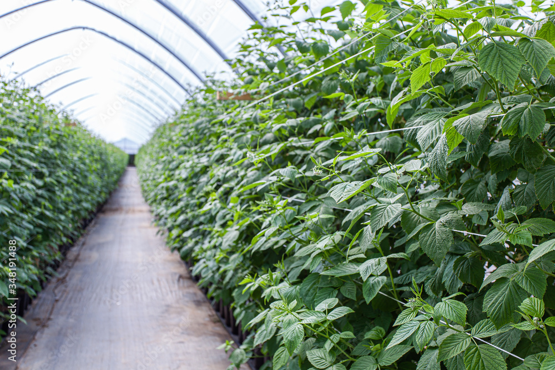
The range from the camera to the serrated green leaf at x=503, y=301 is 35.9in.
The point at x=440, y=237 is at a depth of 40.5in.
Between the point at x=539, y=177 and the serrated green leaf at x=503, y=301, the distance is 11.2in.
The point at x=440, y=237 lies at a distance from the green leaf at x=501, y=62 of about 16.2in.
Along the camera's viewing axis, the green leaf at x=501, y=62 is 36.8in out.
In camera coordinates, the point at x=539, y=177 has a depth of 37.7in.
